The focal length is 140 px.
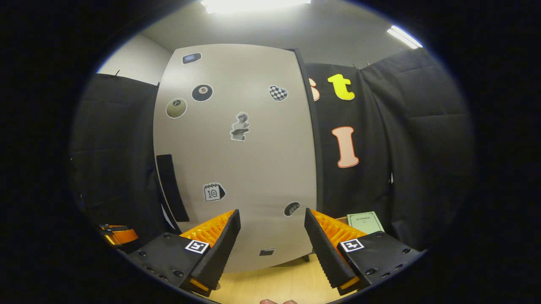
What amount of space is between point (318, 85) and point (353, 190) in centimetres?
87.6

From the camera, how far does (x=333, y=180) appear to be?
2.585 ft

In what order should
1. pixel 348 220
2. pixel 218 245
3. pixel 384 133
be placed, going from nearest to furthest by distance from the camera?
pixel 218 245 < pixel 348 220 < pixel 384 133

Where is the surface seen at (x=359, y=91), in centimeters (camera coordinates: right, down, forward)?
(72.3, -58.6, 80.6)

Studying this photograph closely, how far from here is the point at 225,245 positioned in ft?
0.28

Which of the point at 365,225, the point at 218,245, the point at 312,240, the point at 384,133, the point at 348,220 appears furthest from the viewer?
the point at 384,133

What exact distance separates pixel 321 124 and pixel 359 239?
838mm

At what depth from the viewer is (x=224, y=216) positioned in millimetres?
126

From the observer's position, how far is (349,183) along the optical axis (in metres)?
0.78

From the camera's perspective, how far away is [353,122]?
2.635ft

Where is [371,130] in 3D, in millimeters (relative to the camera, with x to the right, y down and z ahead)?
(728, -203, 768)

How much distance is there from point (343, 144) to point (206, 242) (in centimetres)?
91.2

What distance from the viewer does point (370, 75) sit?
712 millimetres

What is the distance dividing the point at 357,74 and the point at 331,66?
0.876 ft

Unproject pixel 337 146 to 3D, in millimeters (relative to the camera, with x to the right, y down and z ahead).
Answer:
(428, -63, 798)

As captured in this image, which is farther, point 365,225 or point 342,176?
point 342,176

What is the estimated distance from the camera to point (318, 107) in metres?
0.81

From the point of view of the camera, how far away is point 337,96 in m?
0.81

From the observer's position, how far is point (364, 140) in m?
0.79

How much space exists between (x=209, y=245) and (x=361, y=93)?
124.4 cm

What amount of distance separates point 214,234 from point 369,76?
4.507ft

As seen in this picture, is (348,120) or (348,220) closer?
(348,220)

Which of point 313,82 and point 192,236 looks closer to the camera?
point 192,236
